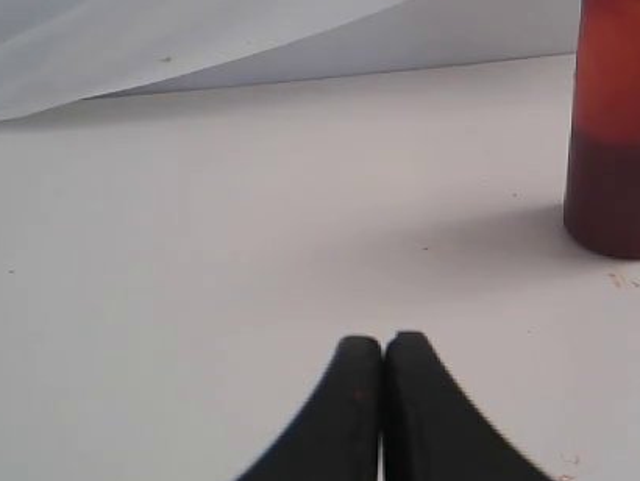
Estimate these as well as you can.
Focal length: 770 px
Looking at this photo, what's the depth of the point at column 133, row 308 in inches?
17.9
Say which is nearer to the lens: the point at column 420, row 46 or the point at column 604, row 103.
point at column 604, row 103
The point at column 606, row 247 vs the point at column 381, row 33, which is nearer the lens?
point at column 606, row 247
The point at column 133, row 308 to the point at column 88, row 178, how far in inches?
6.8
